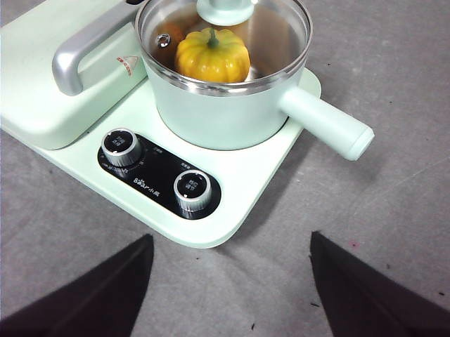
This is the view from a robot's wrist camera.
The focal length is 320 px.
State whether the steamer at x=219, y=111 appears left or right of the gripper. left
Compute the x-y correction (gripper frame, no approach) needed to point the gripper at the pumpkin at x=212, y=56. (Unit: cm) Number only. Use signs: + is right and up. (-1.9, 6.1)
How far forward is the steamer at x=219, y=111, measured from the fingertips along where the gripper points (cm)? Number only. 16.8
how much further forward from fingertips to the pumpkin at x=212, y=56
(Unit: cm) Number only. 23.8
